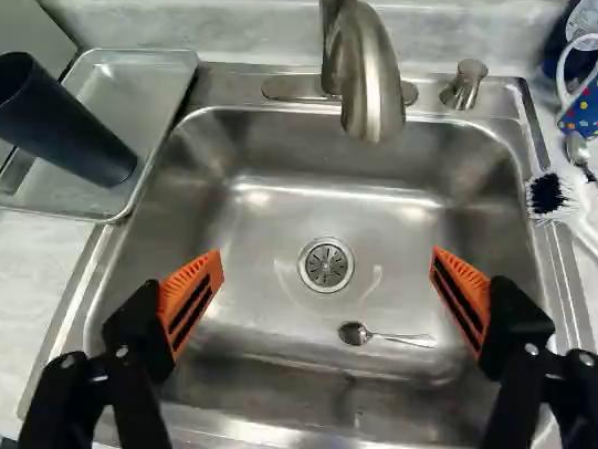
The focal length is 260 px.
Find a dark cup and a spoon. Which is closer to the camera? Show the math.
Dark cup: pixel (72, 136), depth ≈ 30.3 cm
Spoon: pixel (354, 333), depth ≈ 48.4 cm
Compare the depths: 30.3 < 48.4
Closer: dark cup
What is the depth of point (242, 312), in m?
0.506
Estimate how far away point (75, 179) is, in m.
0.396
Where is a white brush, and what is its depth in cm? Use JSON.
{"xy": [555, 200], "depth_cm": 30.7}
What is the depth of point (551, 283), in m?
0.313
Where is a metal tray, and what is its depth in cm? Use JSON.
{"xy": [133, 89], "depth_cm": 47.5}
